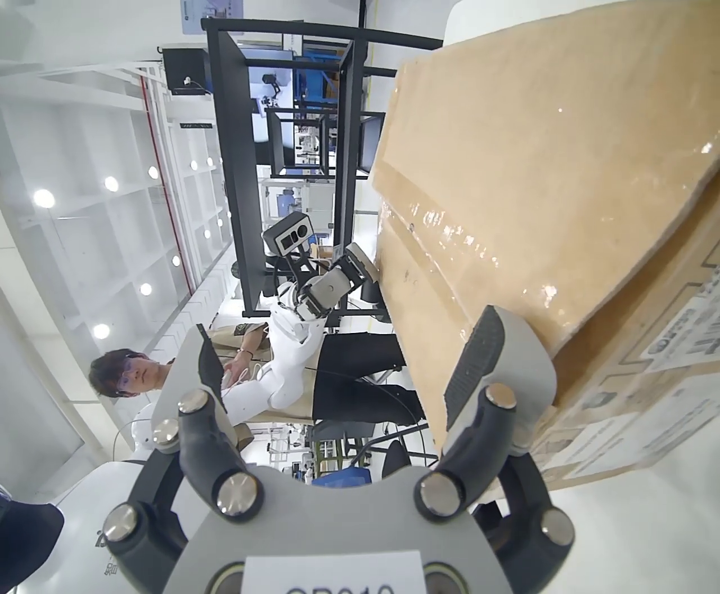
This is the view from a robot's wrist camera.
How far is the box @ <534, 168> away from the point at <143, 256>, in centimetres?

574.8 centimetres

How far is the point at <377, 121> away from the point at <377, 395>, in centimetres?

147.2 centimetres

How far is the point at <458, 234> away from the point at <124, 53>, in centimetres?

437.1 centimetres

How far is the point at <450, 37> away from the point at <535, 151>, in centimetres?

58.2 centimetres

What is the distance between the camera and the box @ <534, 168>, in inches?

3.5 inches

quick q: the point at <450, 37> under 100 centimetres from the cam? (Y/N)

Y

